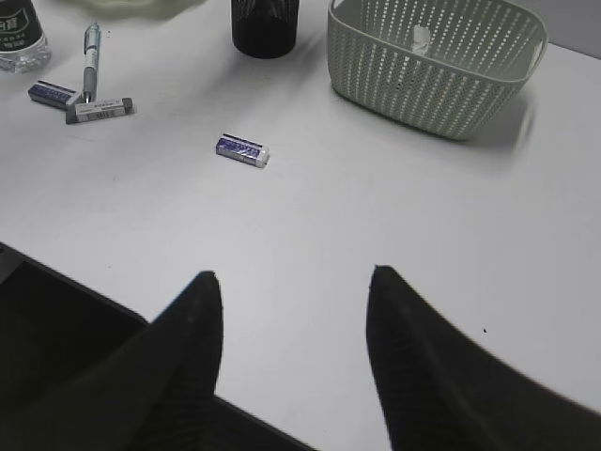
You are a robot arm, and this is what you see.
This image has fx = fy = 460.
Operator: which is nearer, the spot at pixel 251,167 or the spot at pixel 392,349
Robot: The spot at pixel 392,349
Operator: Report the point-to-point distance between the spot at pixel 93,205 and the lone eraser at 242,149. (Unit: cm)
Robot: About 13.8cm
Operator: Looking at this photo, is the spot at pixel 575,43 or the lone eraser at 242,149 farther from where the picture was taken?
Robot: The spot at pixel 575,43
Operator: Please report the distance between the lens and the basket at 432,66. (Unit: cm)
Robot: About 41.2cm
Operator: What's the range from the camera to the spot at pixel 197,352? (Unit: cm)
Robot: About 9.4cm
Operator: Checking: how far is the spot at pixel 376,111 from my camera right now? (Unit: cm)
Robot: About 49.5cm
Operator: How long would a straight line from the basket at 432,66 to the spot at pixel 12,147 be? (Unit: cm)
Robot: About 38.6cm
